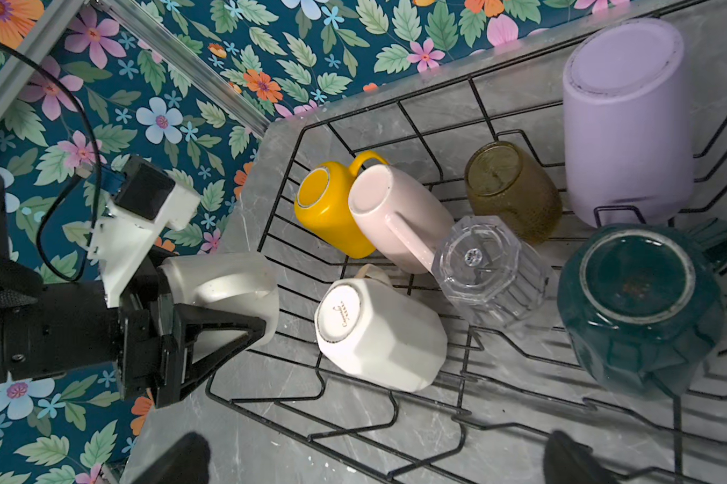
(1) Calculate the end-effector-frame translation, excluding approach, that aligns the gripper with the lilac tumbler. I need it in inches. Digits only. Positive means left and up.
Solution: (-5.9, +2.2)
(2) left/right distance from the fingertips to the dark teal mug
I need it in inches. Digits only. Count left as positive.
Solution: -5.1
(3) Along the approach direction, how far must the gripper still advance to reach the lilac tumbler in inches? Digits only.
Solution: 6.1
(4) How much more forward travel do the fingers need to be level with the dark teal mug in inches? Digits only.
Solution: 3.1
